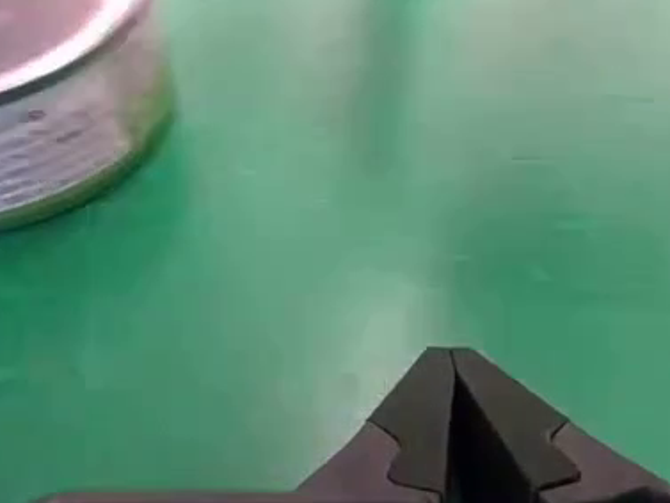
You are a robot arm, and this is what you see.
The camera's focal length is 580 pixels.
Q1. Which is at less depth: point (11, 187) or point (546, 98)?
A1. point (11, 187)

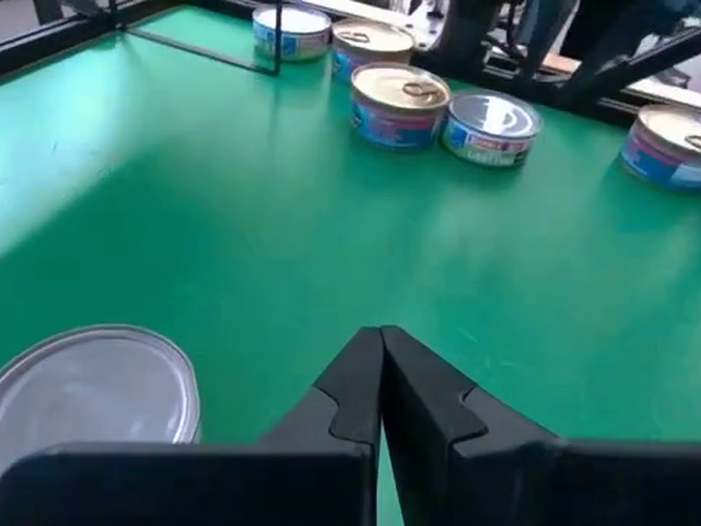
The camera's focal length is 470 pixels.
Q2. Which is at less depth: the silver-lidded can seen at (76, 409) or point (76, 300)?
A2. silver-lidded can seen at (76, 409)

